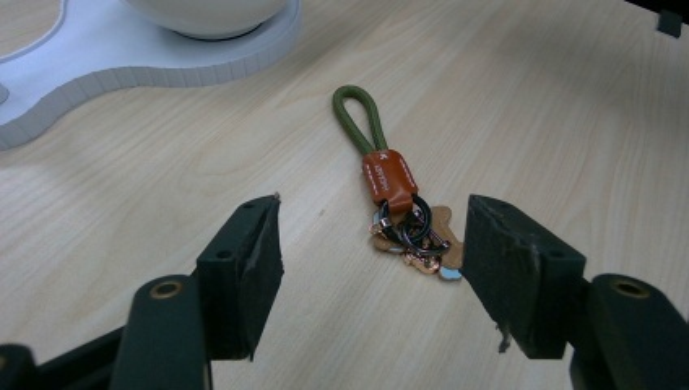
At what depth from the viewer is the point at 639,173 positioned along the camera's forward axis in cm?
24.0

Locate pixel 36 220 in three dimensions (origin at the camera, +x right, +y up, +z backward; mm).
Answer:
(-151, -12, -172)

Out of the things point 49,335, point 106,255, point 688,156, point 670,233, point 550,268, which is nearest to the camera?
point 550,268

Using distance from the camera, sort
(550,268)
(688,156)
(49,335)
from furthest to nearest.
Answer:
(688,156)
(49,335)
(550,268)

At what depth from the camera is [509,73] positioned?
0.284 meters

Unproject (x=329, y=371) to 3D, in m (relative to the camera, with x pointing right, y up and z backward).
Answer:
(-0.007, -0.076, -0.151)

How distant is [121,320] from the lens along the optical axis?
152 mm

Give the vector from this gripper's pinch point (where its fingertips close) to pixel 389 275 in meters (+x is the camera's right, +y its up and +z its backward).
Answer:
(0.013, -0.033, -0.065)

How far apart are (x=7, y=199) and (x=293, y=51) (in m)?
0.193

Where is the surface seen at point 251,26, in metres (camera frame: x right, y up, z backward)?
(-0.064, 0.115, -0.241)

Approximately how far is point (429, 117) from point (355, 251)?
116 millimetres

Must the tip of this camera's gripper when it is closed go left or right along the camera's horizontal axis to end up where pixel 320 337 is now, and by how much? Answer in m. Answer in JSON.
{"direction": "left", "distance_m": 0.020}

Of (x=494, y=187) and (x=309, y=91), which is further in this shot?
(x=309, y=91)

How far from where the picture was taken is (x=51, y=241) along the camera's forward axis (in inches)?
6.57

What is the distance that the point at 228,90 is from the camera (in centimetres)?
23.5

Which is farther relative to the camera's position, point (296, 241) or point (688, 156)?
point (688, 156)

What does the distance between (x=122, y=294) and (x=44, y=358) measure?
0.111 feet

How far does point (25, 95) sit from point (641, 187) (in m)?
0.382

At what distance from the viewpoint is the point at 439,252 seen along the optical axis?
0.178 meters

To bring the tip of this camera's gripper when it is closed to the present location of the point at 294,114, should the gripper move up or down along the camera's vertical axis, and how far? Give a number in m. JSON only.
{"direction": "up", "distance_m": 0.060}

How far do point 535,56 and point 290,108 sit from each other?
0.221 m

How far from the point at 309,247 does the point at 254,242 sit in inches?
3.97

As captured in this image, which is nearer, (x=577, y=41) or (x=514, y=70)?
(x=514, y=70)

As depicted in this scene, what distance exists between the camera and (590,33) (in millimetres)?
334

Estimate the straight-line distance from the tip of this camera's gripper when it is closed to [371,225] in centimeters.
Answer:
7.9

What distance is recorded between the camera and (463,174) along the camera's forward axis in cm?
22.0

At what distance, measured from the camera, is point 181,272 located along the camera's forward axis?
0.546ft
